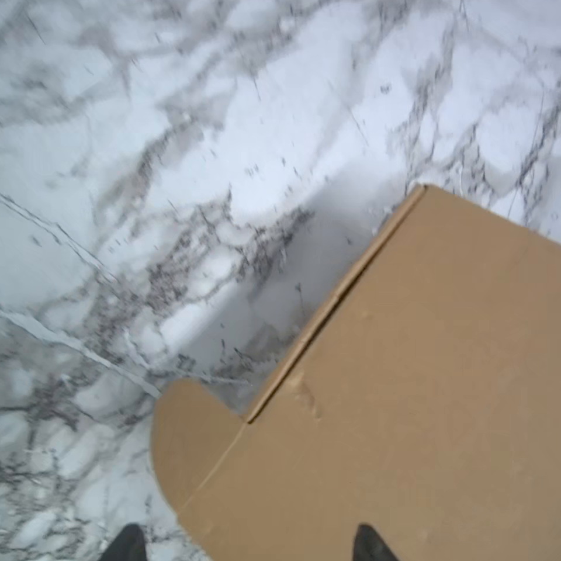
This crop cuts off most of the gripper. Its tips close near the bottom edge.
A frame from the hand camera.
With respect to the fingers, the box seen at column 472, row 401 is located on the right.
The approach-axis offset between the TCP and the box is eight centimetres.
